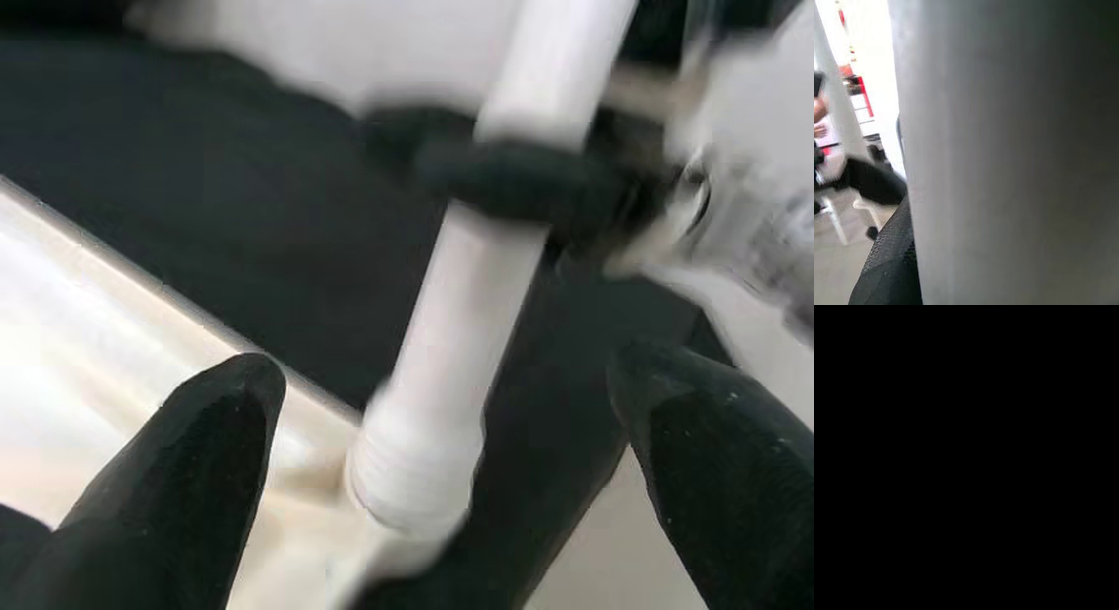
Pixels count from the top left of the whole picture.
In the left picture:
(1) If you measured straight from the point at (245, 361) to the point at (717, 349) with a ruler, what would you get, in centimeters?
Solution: My estimate is 52.2 cm.
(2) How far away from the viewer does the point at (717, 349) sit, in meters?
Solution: 0.498 m.
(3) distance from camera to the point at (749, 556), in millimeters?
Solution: It's roughly 65 mm from the lens.
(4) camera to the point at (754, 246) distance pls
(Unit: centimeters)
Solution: Its depth is about 24.3 cm.
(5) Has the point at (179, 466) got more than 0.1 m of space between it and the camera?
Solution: No.
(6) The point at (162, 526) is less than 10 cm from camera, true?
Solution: Yes.
